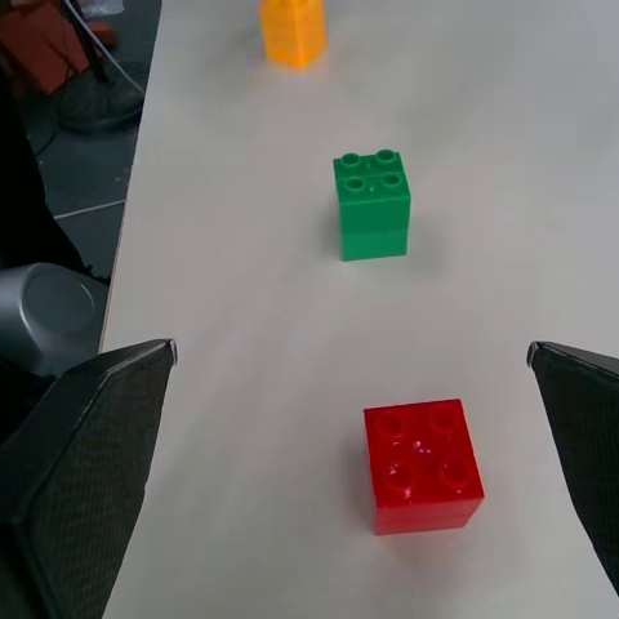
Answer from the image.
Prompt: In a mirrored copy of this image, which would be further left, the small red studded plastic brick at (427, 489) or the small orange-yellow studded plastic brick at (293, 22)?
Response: The small red studded plastic brick

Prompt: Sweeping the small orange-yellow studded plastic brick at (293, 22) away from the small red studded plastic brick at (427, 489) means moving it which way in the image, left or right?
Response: Left

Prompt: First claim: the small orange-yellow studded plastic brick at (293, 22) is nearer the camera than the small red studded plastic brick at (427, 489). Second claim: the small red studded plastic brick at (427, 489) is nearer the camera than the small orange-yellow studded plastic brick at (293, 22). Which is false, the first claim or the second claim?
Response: The first claim

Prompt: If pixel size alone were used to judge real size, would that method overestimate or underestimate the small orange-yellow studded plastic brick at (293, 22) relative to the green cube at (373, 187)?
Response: Underestimate

